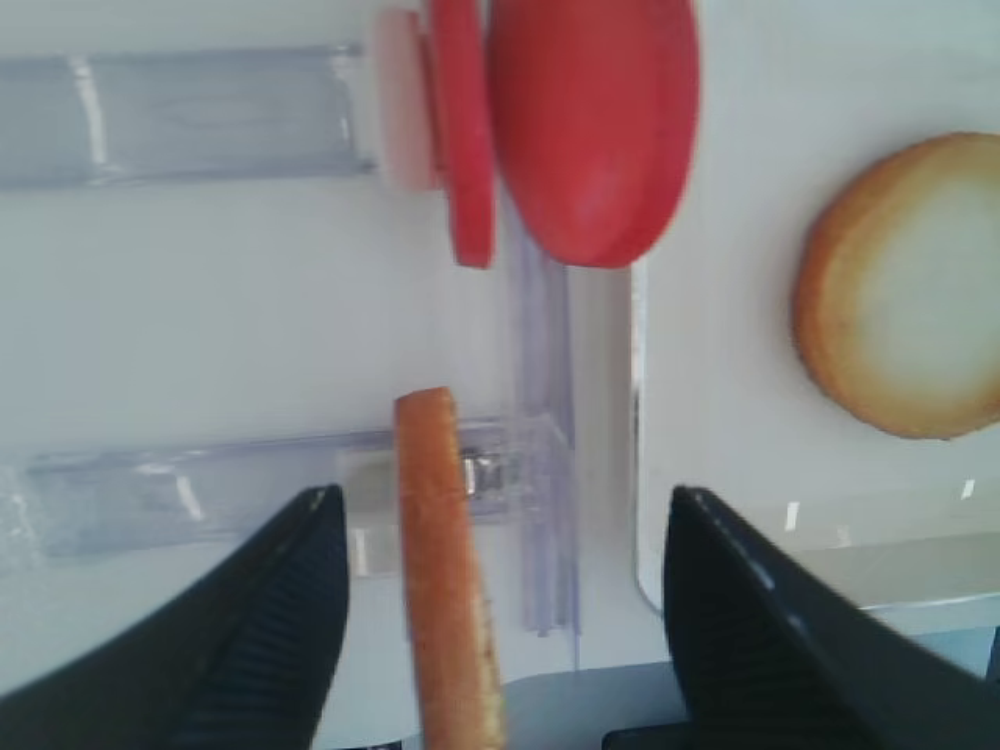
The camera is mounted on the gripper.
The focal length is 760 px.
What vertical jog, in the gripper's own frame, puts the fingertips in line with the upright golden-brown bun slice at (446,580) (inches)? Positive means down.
1.3
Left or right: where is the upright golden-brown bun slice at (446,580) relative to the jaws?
left
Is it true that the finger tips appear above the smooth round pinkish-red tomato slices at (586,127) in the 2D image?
no
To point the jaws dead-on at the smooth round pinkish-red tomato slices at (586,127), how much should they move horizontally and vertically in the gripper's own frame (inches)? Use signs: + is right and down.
0.7, -2.1
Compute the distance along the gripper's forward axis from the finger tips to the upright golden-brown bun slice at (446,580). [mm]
26
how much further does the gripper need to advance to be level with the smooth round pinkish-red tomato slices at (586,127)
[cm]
6.1
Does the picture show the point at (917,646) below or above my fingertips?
below
